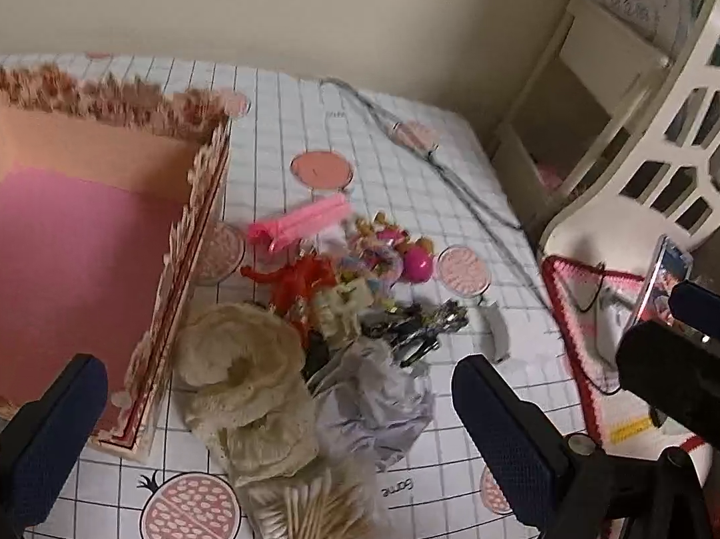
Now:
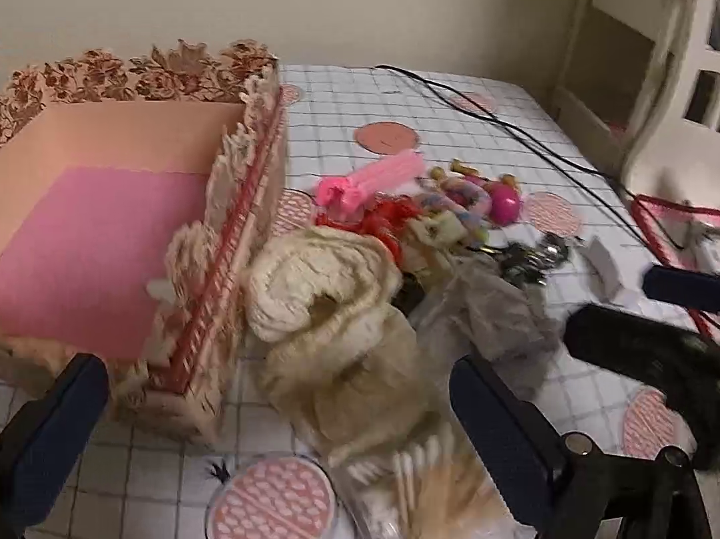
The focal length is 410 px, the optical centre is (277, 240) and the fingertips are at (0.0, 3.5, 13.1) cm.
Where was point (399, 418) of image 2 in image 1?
[291, 461]
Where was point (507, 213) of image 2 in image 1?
[418, 273]
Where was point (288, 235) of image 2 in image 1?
[217, 295]
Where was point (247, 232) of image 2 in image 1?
[182, 299]
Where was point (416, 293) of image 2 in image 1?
[321, 351]
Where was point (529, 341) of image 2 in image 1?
[403, 415]
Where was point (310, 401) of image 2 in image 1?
[224, 439]
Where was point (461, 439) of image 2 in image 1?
[340, 481]
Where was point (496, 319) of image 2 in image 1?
[378, 397]
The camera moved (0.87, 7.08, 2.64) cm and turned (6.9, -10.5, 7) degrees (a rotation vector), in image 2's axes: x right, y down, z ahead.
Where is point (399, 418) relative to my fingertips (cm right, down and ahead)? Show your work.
Match in image 1: (291, 461)
Lens distortion: too large to triangulate
Estimated depth ≈ 16.6 cm
Right of the camera ≈ 5.5 cm
Down from the camera ≈ 8.0 cm
From the fingertips = (right, down, depth) - fingertips = (5.5, 8.0, 16.6) - (0.0, 3.5, 13.1) = (5.5, 4.5, 3.5) cm
Would closing now pinch that exact spot? no
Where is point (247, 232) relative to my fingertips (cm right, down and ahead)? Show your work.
Match in image 1: (182, 299)
Lens distortion: small
Corrected for the turn = (182, 299) rotated by (-6.9, 10.5, -7) degrees = (268, 355)
Disparity in y = 355 - 232 = 123 px
Pixels from centre = 355 - 240 = 115 px
Depth = (focal length × move down - pixels from centre × move ahead) / disparity = (410 × 7.08 - 115 × 2.64) / 123 = (2902.8 - 303.6) / 123 = 2599.2 / 123 = 21.1 cm
Right of the camera = (x - centre x) × depth / focal length = (247 - 277) × 21.1 / 410 = -1.5 cm
Down from the camera = (y - centre y) × depth / focal length = (232 - 240) × 21.1 / 410 = -0.4 cm
From the fingertips = (right, down, depth) - fingertips = (-1.5, -0.4, 21.1) - (0.0, 3.5, 13.1) = (-1.5, -3.9, 8.0) cm
Would closing now pinch that exact spot? no
